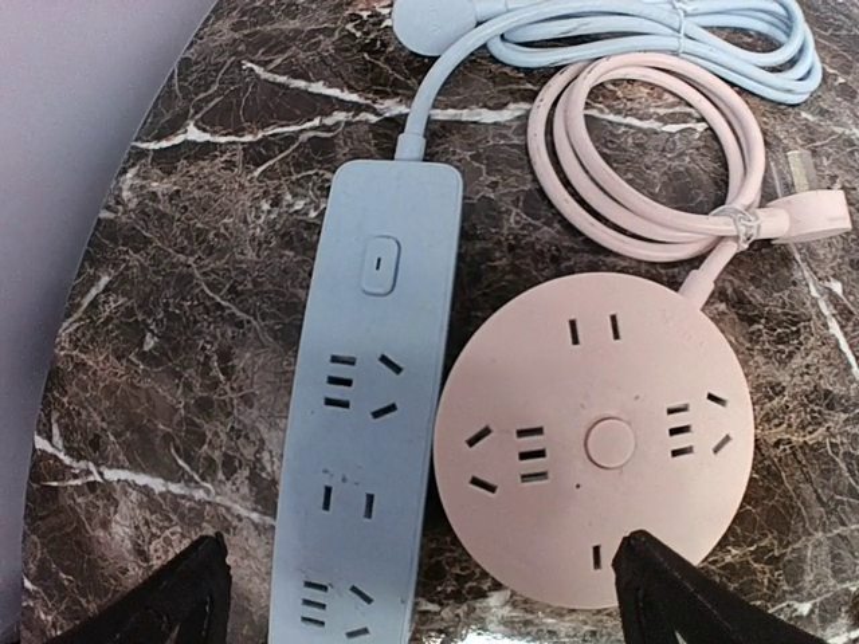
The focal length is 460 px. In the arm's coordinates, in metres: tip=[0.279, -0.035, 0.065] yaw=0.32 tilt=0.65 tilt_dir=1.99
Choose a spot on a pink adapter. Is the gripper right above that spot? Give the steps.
Pink adapter: at (595, 421)
Spot straight below the gripper: (440, 520)
Offset right in the picture ≈ 0.045 m
Offset up in the picture ≈ 0.031 m
Picture right, in the arm's axes = (cos(yaw), sin(yaw)) = (cos(0.32), sin(0.32)) = (0.949, 0.315)
Picture up, in the arm's axes = (-sin(yaw), cos(yaw)) = (-0.315, 0.949)
Move = offset right × picture right + offset up × picture up = 0.045 × (0.949, 0.315) + 0.031 × (-0.315, 0.949) = (0.033, 0.044) m
New position = tip + move = (0.279, -0.035) + (0.033, 0.044) = (0.312, 0.009) m
Length of the move = √(0.033² + 0.044²) = 0.055 m
Lined up (within 0.02 m)? 0.055 ≥ 0.02, so no
